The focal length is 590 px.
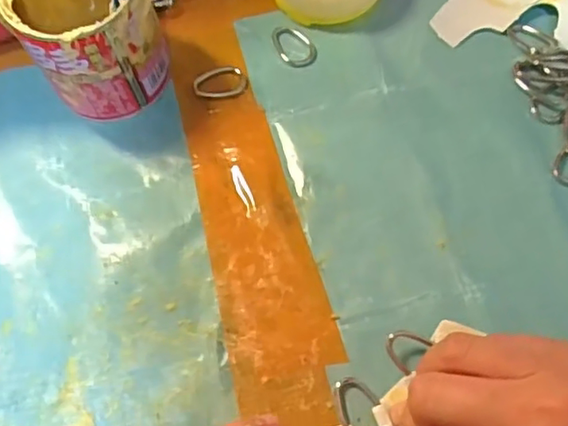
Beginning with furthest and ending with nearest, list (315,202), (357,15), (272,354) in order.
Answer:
(357,15) → (315,202) → (272,354)

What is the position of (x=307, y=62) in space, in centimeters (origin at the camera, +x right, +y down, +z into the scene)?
(1.3, -8.5, 33.3)

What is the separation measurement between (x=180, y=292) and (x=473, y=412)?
0.143 metres

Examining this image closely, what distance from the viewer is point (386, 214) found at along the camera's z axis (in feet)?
0.974

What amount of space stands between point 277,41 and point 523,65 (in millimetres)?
135

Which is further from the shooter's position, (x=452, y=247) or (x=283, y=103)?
(x=283, y=103)

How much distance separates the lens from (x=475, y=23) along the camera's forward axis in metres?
0.335

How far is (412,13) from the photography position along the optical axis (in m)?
0.341

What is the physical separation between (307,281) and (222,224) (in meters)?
0.051

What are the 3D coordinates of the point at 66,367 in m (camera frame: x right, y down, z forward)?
(-0.100, 0.071, 0.270)

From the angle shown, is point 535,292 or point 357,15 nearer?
point 535,292

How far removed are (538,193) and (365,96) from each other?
0.102 meters

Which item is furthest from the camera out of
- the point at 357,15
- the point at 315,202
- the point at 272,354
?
the point at 357,15

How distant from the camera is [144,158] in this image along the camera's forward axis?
311 mm

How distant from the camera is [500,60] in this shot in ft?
1.078

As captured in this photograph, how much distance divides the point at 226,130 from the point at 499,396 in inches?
7.39

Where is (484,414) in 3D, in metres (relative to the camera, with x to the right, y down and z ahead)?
(0.069, 0.070, 0.204)

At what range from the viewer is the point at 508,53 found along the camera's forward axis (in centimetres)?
32.9

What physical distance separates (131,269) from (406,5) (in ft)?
0.705

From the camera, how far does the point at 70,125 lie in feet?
1.045

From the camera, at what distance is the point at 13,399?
10.63 inches

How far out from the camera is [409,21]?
0.339m

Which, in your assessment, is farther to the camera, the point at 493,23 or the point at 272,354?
the point at 493,23
